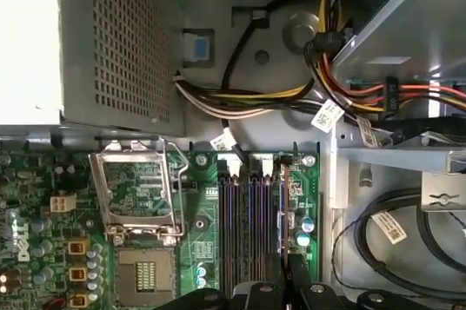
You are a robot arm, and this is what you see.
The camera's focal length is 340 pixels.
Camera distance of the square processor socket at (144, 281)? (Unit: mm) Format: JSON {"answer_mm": 236}
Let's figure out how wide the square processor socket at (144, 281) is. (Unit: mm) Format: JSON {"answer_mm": 39}
